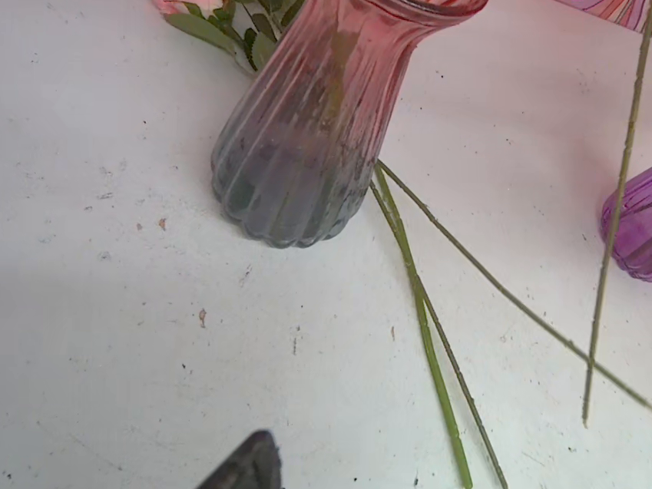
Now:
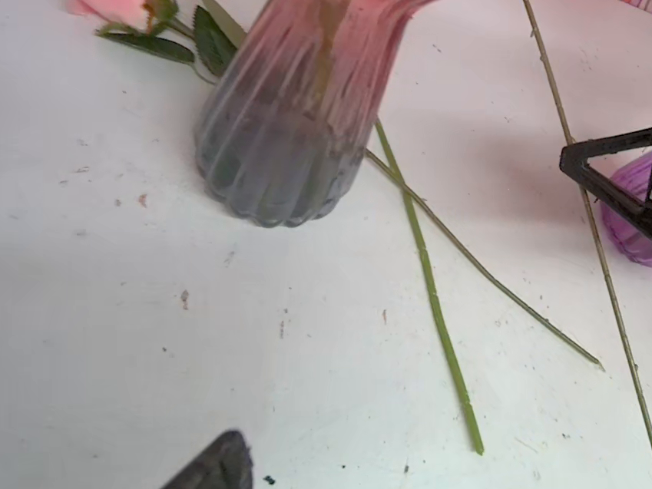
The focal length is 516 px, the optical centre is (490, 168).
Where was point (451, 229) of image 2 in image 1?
[461, 243]
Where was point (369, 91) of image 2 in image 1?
[377, 117]
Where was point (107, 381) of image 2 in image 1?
[130, 396]
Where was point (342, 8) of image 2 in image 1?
[352, 40]
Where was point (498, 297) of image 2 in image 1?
[502, 313]
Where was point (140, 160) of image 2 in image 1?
[159, 186]
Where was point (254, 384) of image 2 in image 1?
[268, 399]
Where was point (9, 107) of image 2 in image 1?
[38, 138]
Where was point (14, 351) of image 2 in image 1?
[43, 368]
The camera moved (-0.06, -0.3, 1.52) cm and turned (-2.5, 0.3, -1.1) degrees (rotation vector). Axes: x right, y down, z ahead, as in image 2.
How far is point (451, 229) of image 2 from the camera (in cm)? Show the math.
Same point in image 1: (461, 243)
Lens distortion: small
Without the rotation = (461, 243) rotated by (2.5, -0.3, 1.1) degrees = (457, 220)
Disparity in y = 220 - 229 = -9 px, too small to triangulate
Depth by eye: about 42.9 cm
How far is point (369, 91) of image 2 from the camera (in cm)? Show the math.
Same point in image 1: (377, 117)
Lens distortion: small
Without the rotation = (377, 117) rotated by (2.5, -0.3, 1.1) degrees = (375, 92)
Disparity in x = 375 - 369 = 6 px, too small to triangulate
Depth by eye: about 28.3 cm
